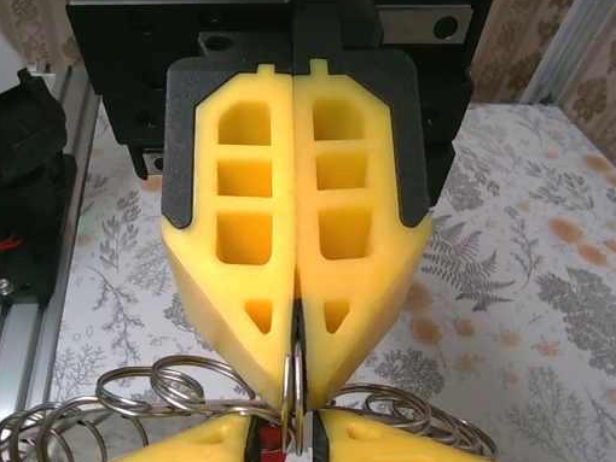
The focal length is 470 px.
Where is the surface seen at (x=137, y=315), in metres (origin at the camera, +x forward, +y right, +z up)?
(0.400, -0.149, -0.074)

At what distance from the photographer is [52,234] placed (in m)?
0.433

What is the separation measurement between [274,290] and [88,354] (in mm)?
344

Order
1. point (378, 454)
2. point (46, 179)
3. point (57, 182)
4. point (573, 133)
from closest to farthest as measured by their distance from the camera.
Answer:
1. point (378, 454)
2. point (46, 179)
3. point (57, 182)
4. point (573, 133)

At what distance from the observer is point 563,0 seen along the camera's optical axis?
759 mm

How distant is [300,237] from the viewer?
88 millimetres

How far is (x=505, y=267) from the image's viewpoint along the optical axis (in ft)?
1.685

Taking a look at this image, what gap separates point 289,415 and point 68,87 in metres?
0.673

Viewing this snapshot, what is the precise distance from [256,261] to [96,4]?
0.071 meters

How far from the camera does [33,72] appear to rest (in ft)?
2.101

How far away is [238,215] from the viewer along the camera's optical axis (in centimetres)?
8.8

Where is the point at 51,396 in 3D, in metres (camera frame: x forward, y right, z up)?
(0.339, -0.195, -0.125)

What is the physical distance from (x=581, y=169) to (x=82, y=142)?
65.9 centimetres

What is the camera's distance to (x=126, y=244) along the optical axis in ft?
1.490

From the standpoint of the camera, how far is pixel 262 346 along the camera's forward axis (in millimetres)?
81

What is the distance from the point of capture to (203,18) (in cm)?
11.3

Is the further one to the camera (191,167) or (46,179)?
(46,179)

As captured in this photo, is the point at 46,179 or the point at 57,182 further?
the point at 57,182

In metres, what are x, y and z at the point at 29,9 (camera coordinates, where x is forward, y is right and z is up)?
(0.606, -0.365, 0.291)

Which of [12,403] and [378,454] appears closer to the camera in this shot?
[378,454]

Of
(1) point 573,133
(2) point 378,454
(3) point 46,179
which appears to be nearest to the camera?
(2) point 378,454

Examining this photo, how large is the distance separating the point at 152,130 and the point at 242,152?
0.054 meters

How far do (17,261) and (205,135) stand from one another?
39.8cm
